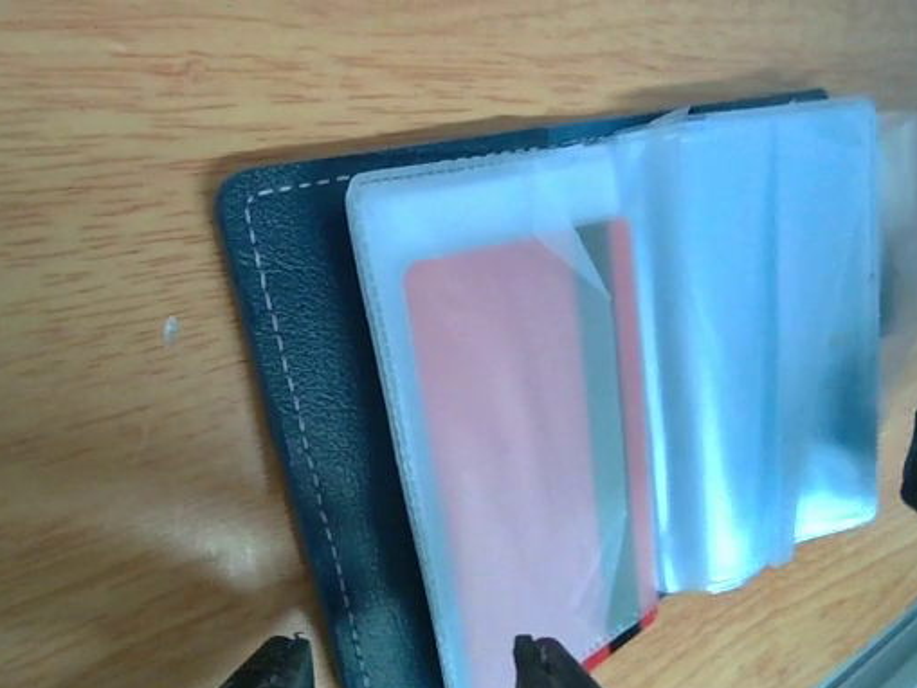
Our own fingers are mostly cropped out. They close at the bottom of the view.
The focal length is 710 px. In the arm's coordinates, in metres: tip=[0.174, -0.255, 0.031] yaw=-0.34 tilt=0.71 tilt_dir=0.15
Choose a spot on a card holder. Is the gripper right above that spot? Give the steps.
Card holder: at (280, 211)
Spot straight below the gripper: (346, 631)
Offset right in the picture ~ -0.009 m
Offset up in the picture ~ 0.062 m
Picture right, in the arm's axes = (cos(yaw), sin(yaw)) = (cos(-0.34), sin(-0.34)) = (0.943, -0.333)
Picture up, in the arm's axes = (-sin(yaw), cos(yaw)) = (0.333, 0.943)
Move = offset right * picture right + offset up * picture up = -0.009 * (0.943, -0.333) + 0.062 * (0.333, 0.943) = (0.012, 0.061) m
Goal = tip + move = (0.174, -0.255) + (0.012, 0.061) = (0.186, -0.194) m
Distance to move = sqrt(0.012**2 + 0.061**2) = 0.062 m
Lined up (within 0.02 m)? 0.062 >= 0.02, so no
